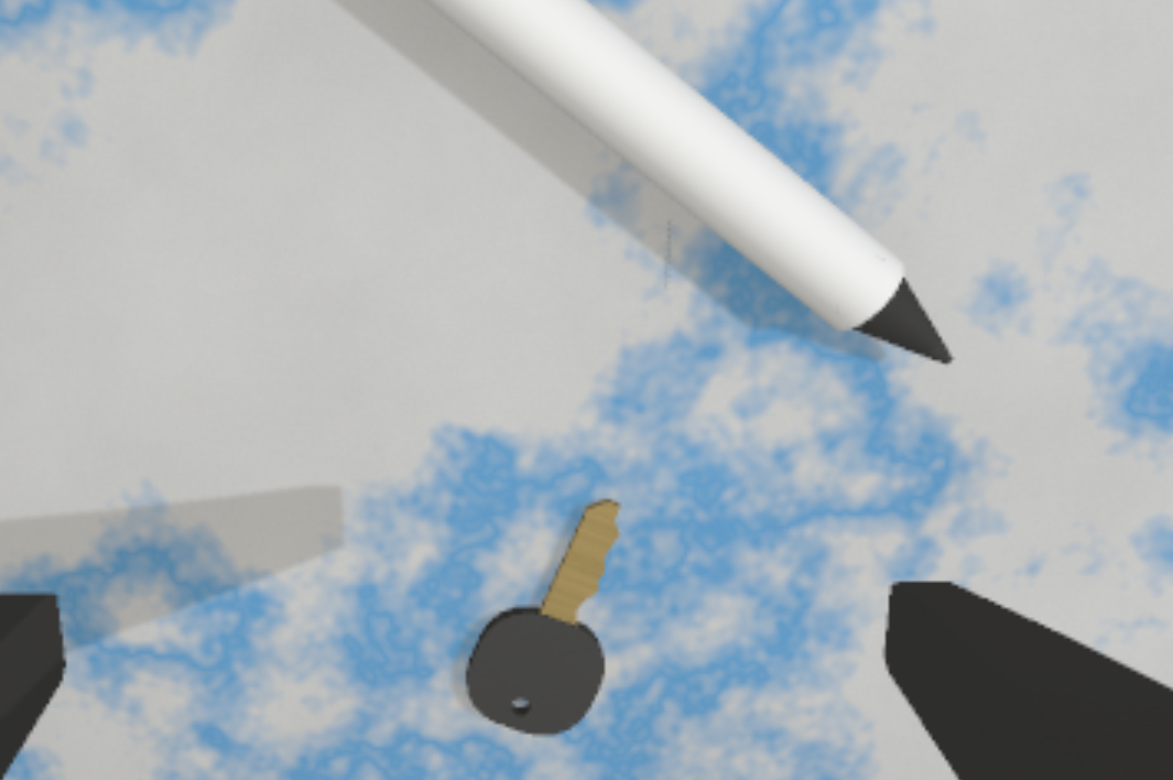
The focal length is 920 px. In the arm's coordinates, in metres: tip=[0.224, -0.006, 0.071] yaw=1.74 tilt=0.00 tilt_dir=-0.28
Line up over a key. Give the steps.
Key: at (546, 642)
Going straight down, the gripper lands at: (469, 433)
Gap right in the image ≈ 0.016 m
Gap up in the image ≈ -0.044 m
Image right, in the arm's axes = (cos(yaw), sin(yaw)) = (cos(1.74), sin(1.74)) = (-0.168, 0.986)
Image up, in the arm's axes = (-sin(yaw), cos(yaw)) = (-0.986, -0.168)
Move = gap right * image right + gap up * image up = 0.016 * (-0.168, 0.986) + (-0.044) * (-0.986, -0.168) = (0.041, 0.023) m
Target = tip + move = (0.224, -0.006) + (0.041, 0.023) = (0.265, 0.017) m
Length of the move = sqrt(0.041^2 + 0.023^2) = 0.047 m
Lined up before moving (within 0.02 m)? 0.047 >= 0.02, so no
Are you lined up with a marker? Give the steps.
Marker: at (629, 100)
Going straight down, the gripper lands at: (469, 433)
Gap right in the image ≈ 0.028 m
Gap up in the image ≈ 0.064 m
Image right, in the arm's axes = (cos(yaw), sin(yaw)) = (cos(1.74), sin(1.74)) = (-0.168, 0.986)
Image up, in the arm's axes = (-sin(yaw), cos(yaw)) = (-0.986, -0.168)
Move = gap right * image right + gap up * image up = 0.028 * (-0.168, 0.986) + 0.064 * (-0.986, -0.168) = (-0.068, 0.017) m
Target = tip + move = (0.224, -0.006) + (-0.068, 0.017) = (0.156, 0.011) m
Length of the move = sqrt((-0.068)^2 + 0.017^2) = 0.070 m
Lined up (within 0.02 m)? 0.070 >= 0.02, so no
